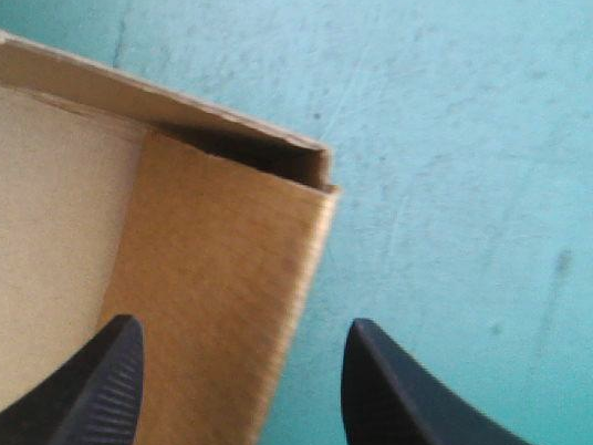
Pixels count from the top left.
how much do we translate the arm in the plane at right angles to the fingers to target the box located at 65,194
Left 7 cm, then up 1 cm
Moving forward 20 cm along where it's aimed, does the hand stay short of the box located at 65,194?
No
